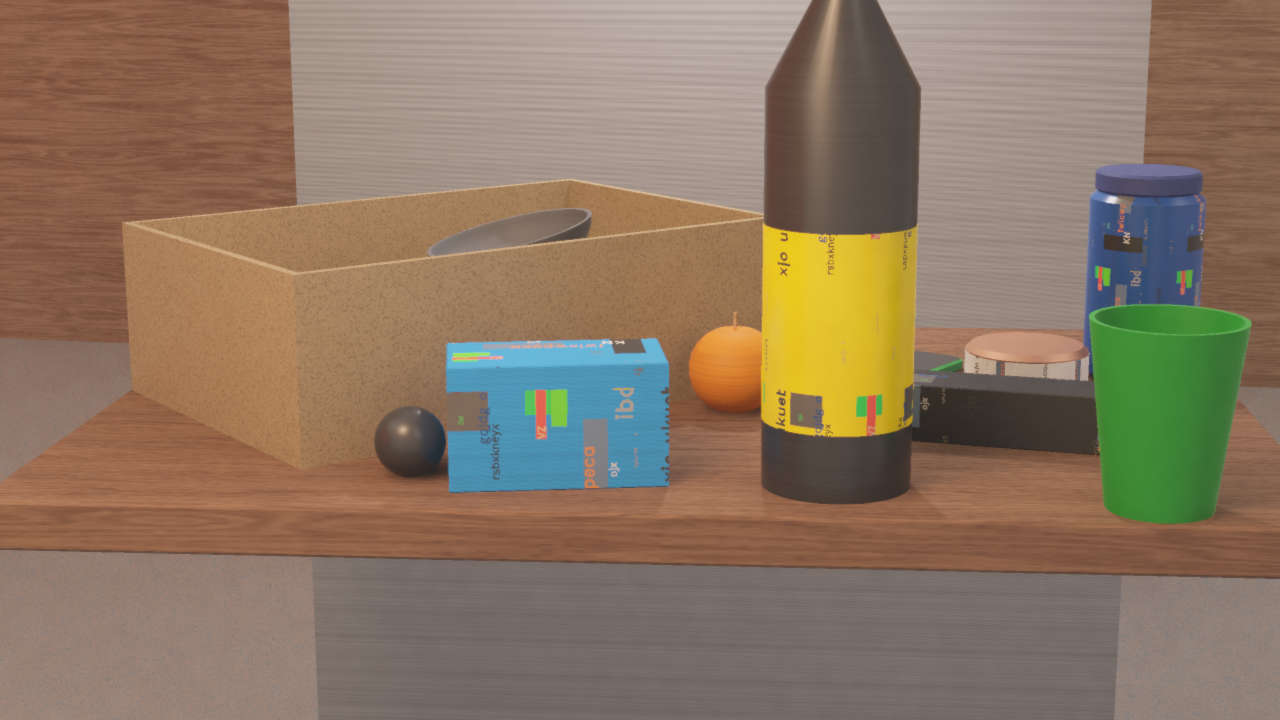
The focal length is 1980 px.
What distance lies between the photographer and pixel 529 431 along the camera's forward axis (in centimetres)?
114.9

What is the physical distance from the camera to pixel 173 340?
1.33 metres

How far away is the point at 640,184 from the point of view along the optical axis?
1878 mm

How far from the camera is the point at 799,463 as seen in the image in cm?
113.0

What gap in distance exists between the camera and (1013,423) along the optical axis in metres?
1.24

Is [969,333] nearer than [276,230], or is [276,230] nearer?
[276,230]

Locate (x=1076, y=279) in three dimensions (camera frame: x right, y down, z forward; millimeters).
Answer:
(410, -76, 1864)

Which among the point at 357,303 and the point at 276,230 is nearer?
the point at 357,303

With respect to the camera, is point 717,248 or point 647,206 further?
point 647,206

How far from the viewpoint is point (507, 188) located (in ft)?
5.11

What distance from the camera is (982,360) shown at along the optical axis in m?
1.36

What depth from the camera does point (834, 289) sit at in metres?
1.10

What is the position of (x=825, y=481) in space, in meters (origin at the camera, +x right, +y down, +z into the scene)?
(0.105, 0.069, 1.126)

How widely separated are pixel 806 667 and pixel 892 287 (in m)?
0.93

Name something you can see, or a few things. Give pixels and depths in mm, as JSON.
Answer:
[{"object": "cup", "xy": [1165, 406], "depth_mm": 1069}, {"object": "ball", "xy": [410, 441], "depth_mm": 1163}]

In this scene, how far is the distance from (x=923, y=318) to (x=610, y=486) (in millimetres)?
786

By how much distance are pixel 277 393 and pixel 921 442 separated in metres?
0.41

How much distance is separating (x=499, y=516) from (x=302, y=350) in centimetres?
17.0
